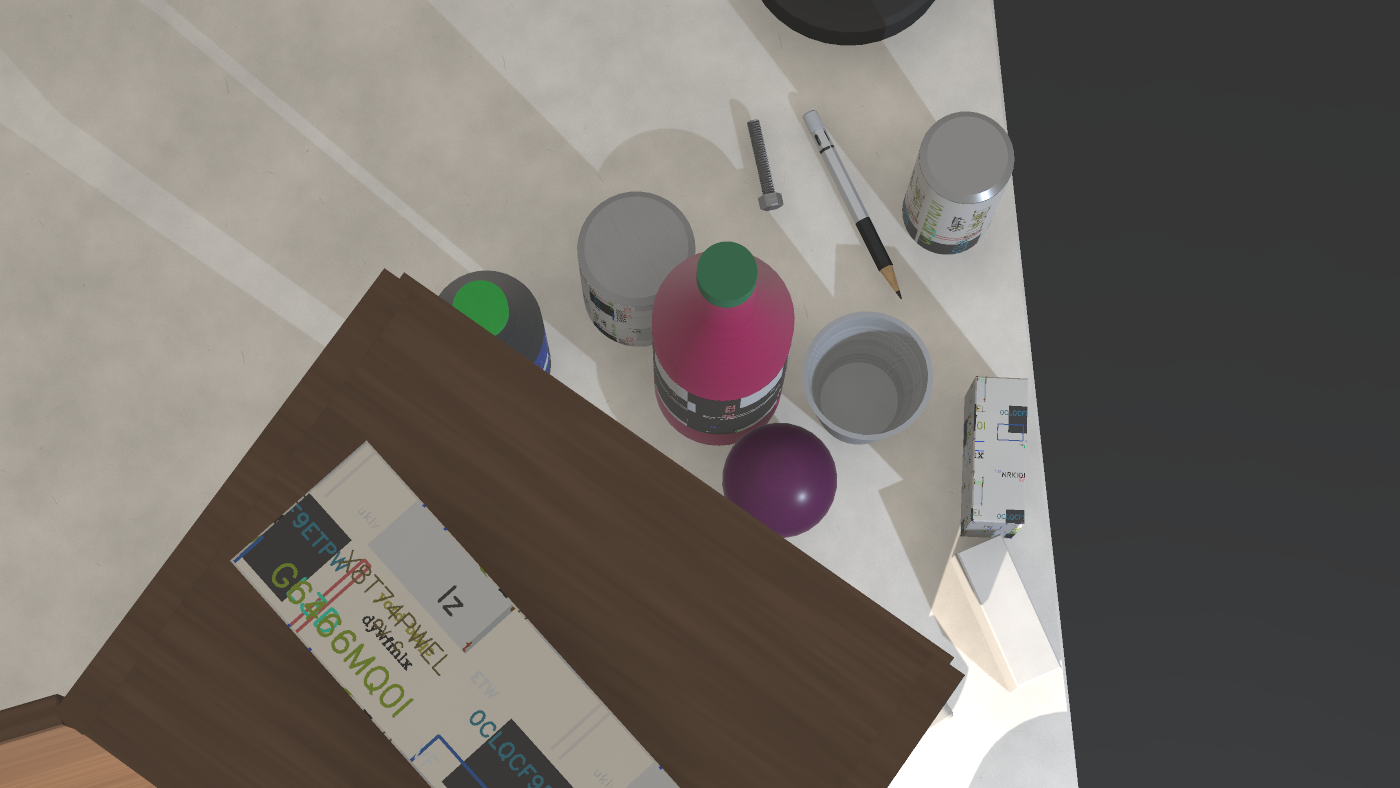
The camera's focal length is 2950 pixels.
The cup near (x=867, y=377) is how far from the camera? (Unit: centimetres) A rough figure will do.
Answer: 175
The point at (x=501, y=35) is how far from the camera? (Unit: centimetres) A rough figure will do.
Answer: 179
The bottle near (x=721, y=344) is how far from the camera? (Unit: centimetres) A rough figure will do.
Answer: 152
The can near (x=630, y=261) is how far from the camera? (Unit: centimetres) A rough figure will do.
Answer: 164
